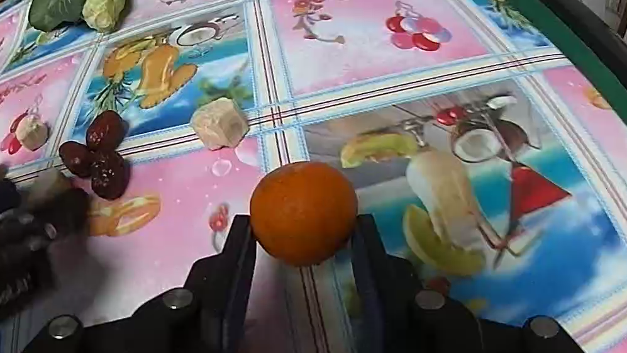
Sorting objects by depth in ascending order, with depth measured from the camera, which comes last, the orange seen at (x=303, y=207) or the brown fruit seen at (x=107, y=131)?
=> the brown fruit
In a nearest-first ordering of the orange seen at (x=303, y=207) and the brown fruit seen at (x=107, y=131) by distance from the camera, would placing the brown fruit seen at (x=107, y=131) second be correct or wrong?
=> correct
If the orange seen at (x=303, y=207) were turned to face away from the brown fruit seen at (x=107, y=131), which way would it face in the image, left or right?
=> right
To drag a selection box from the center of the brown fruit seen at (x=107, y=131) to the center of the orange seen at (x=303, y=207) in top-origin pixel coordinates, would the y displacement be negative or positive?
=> positive
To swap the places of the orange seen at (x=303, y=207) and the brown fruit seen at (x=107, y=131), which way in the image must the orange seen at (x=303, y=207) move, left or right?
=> left
